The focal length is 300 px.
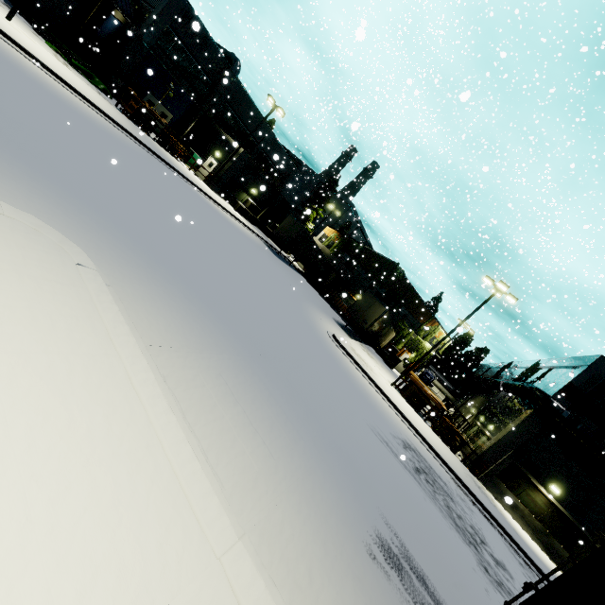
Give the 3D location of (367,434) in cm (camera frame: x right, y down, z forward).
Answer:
(214, 436, 999)

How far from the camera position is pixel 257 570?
2.99 meters

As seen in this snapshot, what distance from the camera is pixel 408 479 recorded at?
9.73 meters

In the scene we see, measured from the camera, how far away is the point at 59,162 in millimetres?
7629

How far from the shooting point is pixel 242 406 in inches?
220

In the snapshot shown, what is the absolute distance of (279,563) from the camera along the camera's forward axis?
3.62 m

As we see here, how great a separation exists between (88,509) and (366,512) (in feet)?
17.9

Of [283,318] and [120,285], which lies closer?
[120,285]

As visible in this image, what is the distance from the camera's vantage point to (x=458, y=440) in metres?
20.7

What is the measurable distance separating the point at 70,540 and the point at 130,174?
13.1m

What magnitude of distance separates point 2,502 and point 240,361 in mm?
4952

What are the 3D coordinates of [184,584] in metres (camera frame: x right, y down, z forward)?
(-0.96, 2.29, 2.46)

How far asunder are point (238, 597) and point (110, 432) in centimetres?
191

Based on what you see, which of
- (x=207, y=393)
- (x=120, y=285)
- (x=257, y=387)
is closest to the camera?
(x=207, y=393)

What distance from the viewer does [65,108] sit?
1212cm

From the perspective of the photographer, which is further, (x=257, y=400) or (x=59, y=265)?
(x=257, y=400)

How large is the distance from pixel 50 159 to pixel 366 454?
36.7ft

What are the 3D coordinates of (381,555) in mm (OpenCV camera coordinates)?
(1407, 4506, 5391)

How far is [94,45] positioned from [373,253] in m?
37.6

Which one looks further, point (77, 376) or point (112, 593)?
point (77, 376)

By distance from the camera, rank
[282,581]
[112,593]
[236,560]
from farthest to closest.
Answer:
[282,581], [236,560], [112,593]

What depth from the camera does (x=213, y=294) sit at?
8867 mm

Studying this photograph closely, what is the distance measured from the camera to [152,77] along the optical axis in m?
27.4
